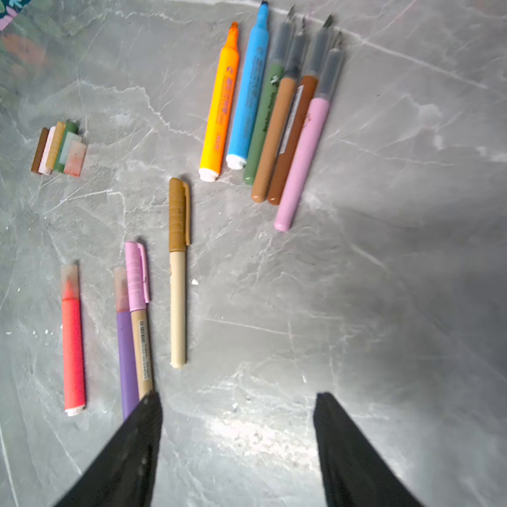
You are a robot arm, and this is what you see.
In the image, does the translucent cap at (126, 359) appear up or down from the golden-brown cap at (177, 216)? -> down
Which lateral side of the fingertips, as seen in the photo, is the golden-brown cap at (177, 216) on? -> left
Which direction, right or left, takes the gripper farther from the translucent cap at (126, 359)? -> right
